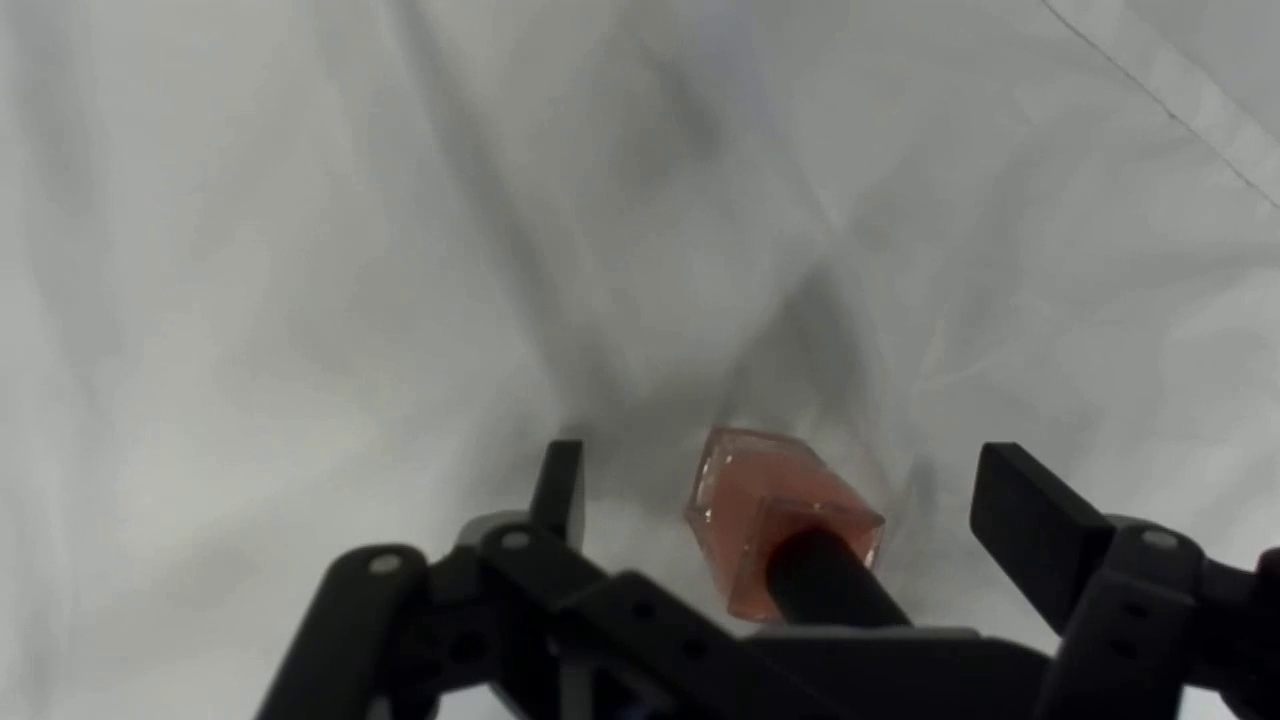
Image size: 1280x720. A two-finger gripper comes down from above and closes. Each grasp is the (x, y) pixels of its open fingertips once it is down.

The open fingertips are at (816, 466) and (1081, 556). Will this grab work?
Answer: No

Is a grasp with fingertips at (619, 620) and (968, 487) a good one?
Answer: Yes

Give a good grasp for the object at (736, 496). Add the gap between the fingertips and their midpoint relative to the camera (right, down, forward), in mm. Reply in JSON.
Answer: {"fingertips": [[641, 537], [942, 553]], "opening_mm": 65, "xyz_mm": [32, 38, 153]}

